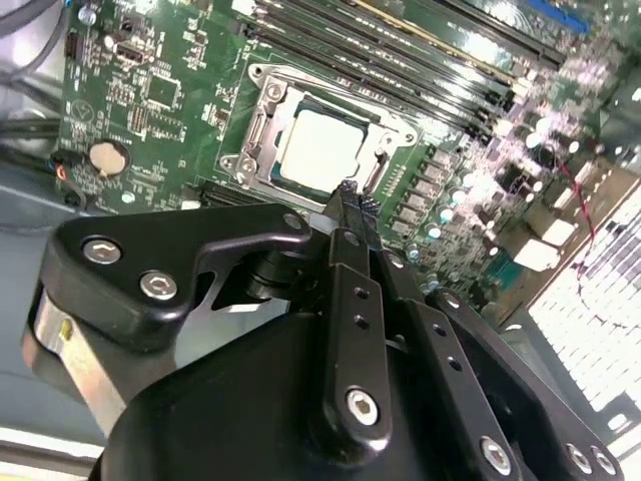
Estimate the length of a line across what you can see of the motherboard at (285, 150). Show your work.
True size ≈ 32.7 cm
Opposite edges: (59, 150), (631, 150)
Size in the image = 631 - 59 = 572 px
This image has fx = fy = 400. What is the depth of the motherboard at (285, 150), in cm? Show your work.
Depth = focal length * true size / size in the image = 400 * 32.7 / 572 = 22.9 cm
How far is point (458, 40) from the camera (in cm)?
20.5
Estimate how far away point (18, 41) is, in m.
0.216
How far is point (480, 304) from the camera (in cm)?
27.9
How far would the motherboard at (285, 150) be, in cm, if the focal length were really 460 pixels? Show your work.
Depth = focal length * true size / size in the image = 460 * 32.7 / 572 = 26.3 cm
